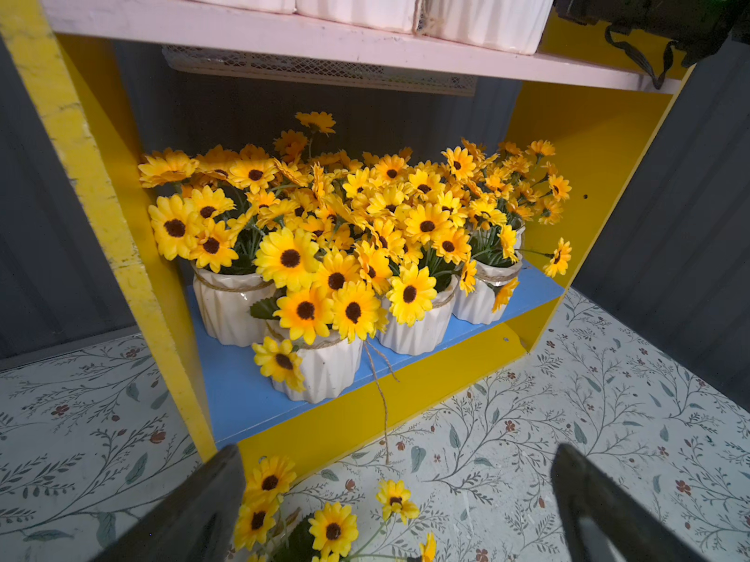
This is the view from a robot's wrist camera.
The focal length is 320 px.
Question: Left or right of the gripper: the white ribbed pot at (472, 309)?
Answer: right

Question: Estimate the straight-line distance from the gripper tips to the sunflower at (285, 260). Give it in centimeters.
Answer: ~13.4 cm

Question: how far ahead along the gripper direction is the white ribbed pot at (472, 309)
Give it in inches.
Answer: ~10.4 in

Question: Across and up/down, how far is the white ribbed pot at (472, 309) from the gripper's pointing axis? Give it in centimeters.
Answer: 9.3 cm right, 11.4 cm down

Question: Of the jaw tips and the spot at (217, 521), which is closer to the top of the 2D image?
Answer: the jaw tips

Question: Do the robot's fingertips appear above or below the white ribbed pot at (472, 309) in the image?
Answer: below

